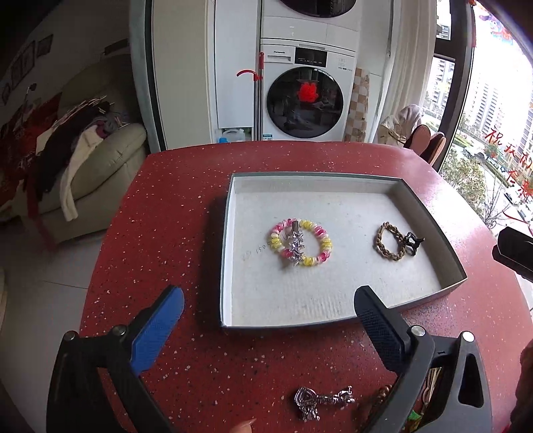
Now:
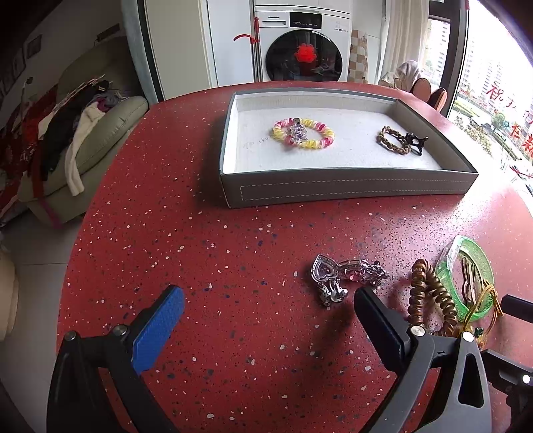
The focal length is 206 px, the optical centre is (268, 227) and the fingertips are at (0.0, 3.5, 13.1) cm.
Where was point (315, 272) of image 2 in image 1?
[298, 397]
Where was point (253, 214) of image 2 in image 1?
[250, 344]
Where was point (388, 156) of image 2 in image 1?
[382, 266]
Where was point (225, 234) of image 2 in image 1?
[225, 361]
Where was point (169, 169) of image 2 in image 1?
[166, 269]
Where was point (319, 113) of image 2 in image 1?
[319, 203]
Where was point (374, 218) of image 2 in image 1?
[354, 345]
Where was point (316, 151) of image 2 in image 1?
[312, 269]
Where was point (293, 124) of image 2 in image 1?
[291, 229]
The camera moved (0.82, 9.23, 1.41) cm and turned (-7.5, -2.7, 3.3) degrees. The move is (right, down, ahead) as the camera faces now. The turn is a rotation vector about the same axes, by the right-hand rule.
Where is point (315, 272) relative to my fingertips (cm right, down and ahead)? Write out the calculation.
Match in image 1: (298, 397)
Lens distortion: too large to triangulate
Depth by eye: about 12.3 cm
Right of the camera = (x - centre x) * depth / focal length = (315 - 268) * 12.3 / 206 = 2.8 cm
Down from the camera = (y - centre y) * depth / focal length = (272 - 227) * 12.3 / 206 = 2.7 cm
Offset = (right, down, depth) - fingertips = (2.8, 2.7, 12.3) - (0.0, 3.5, 13.1) = (2.8, -0.8, -0.8) cm
Would closing now pinch that exact spot? maybe
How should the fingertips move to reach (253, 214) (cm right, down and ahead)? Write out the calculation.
Match in image 1: (250, 344)
Lens distortion: too large to triangulate
Depth by eye: about 16.0 cm
Right of the camera = (x - centre x) * depth / focal length = (253 - 268) * 16.0 / 206 = -1.2 cm
Down from the camera = (y - centre y) * depth / focal length = (214 - 227) * 16.0 / 206 = -1.0 cm
Offset = (right, down, depth) - fingertips = (-1.2, -1.0, 16.0) - (0.0, 3.5, 13.1) = (-1.2, -4.5, 2.9) cm
Would closing now pinch that exact spot? no
